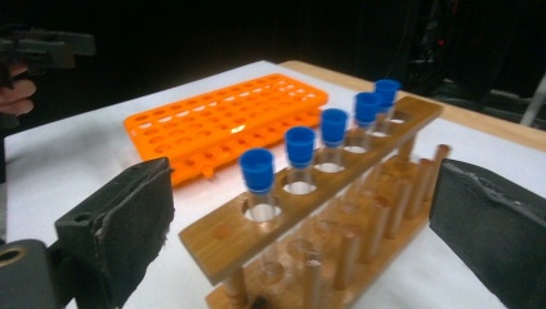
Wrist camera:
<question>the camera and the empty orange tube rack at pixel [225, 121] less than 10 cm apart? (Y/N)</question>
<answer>N.</answer>
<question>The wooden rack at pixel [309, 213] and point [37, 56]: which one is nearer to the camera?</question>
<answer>Closer: the wooden rack at pixel [309, 213]</answer>
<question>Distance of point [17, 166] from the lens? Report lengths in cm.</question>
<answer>Estimated at 36.3 cm.</answer>
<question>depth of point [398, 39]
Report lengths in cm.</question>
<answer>Approximately 142.0 cm.</answer>
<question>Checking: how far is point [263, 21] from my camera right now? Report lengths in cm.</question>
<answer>Depth: 142.7 cm.</answer>
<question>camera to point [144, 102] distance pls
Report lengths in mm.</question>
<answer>Close to 514 mm.</answer>
